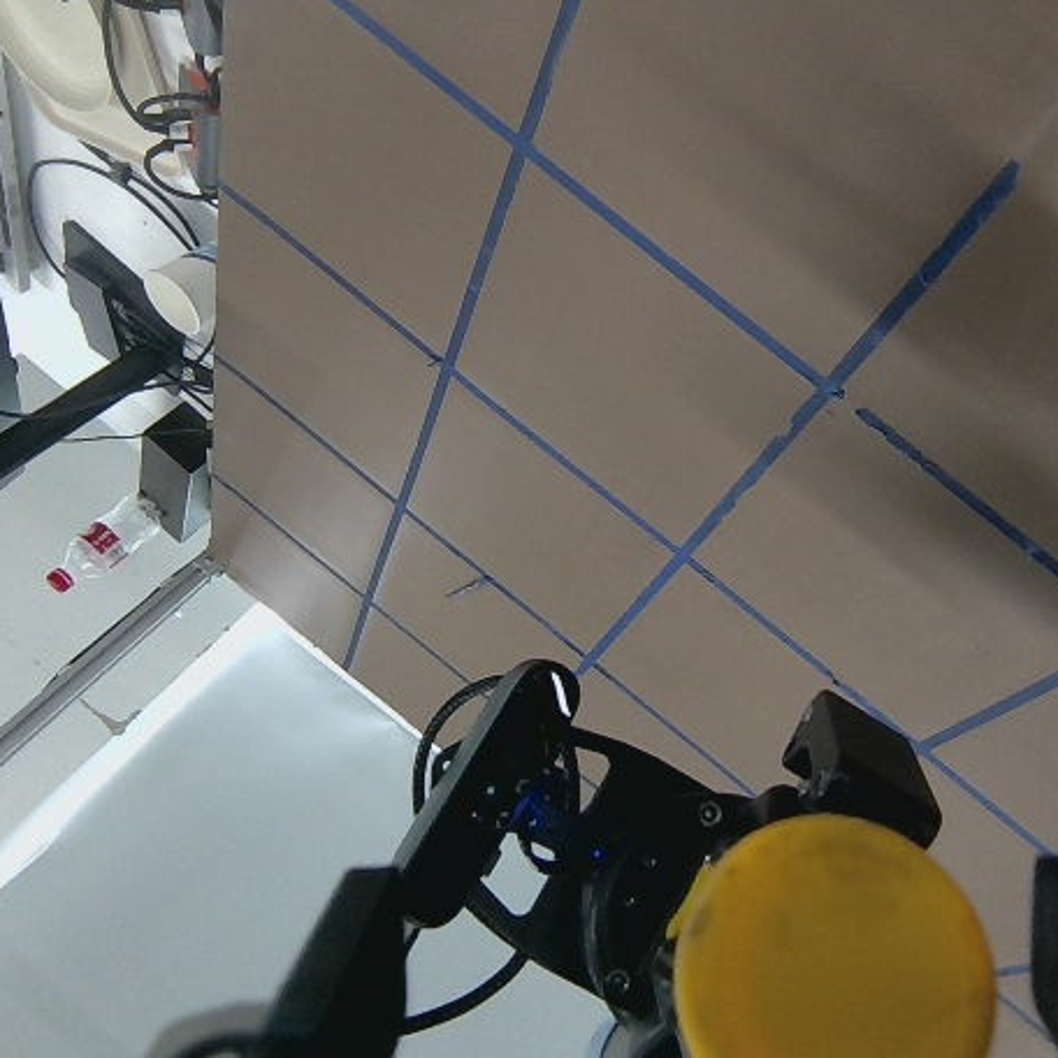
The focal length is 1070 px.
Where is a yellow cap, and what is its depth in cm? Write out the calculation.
Location: (829, 943)
Opposite edges: (680, 936), (982, 936)
Size in the image = 982 - 680 = 302 px
Physical size ≈ 3.8 cm
Depth = focal length · physical size / size in the image = 1070 · 3.8 / 302 = 13.5 cm
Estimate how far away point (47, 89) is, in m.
0.979
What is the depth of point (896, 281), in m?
0.573
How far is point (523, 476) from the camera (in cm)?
89.6
